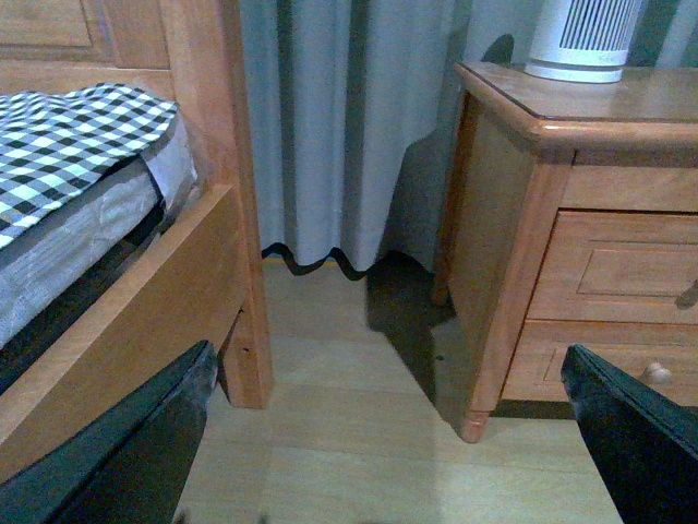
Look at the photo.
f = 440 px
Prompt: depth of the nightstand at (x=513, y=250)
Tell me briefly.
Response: From the viewpoint of this photo, the nightstand at (x=513, y=250) is 45.9 centimeters away.

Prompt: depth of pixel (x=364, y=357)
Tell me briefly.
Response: From the viewpoint of this photo, pixel (x=364, y=357) is 80.5 centimeters away.

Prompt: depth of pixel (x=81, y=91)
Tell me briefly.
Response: From the viewpoint of this photo, pixel (x=81, y=91) is 43.9 centimeters away.

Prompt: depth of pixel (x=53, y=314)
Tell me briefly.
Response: From the viewpoint of this photo, pixel (x=53, y=314) is 27.4 centimeters away.

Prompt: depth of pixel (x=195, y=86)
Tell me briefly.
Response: From the viewpoint of this photo, pixel (x=195, y=86) is 42.9 centimeters away.

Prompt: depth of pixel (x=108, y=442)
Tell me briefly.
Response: From the viewpoint of this photo, pixel (x=108, y=442) is 6.8 centimeters away.

